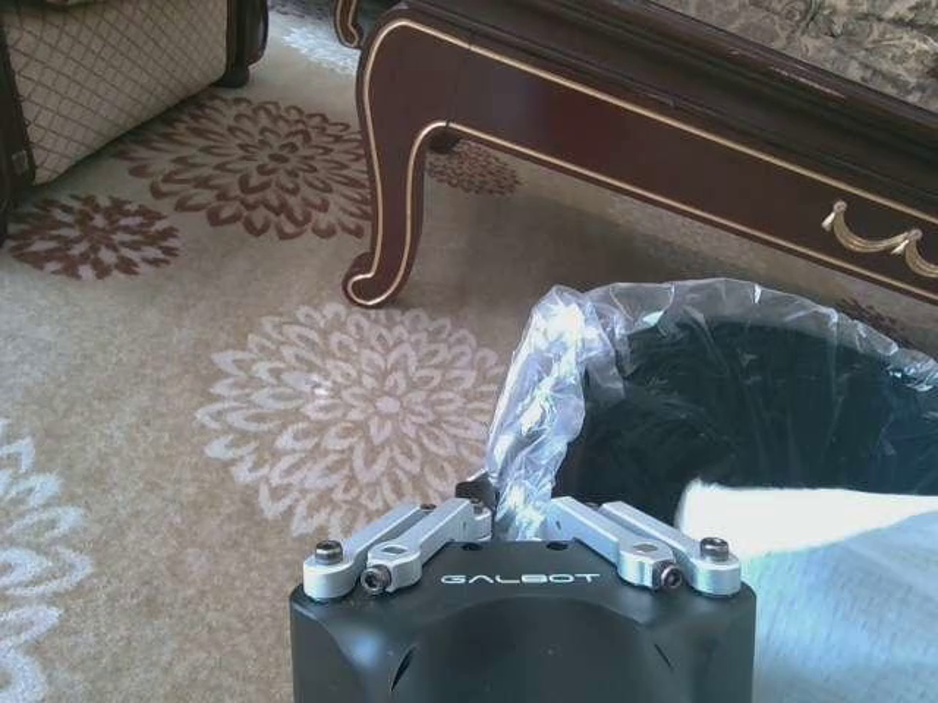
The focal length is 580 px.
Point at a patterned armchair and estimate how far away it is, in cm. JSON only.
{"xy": [90, 66], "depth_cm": 81.5}
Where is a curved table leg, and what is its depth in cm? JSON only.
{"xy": [408, 66], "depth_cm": 66.5}
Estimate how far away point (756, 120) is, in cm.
65.6
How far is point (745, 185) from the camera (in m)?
0.707
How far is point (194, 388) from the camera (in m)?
0.684
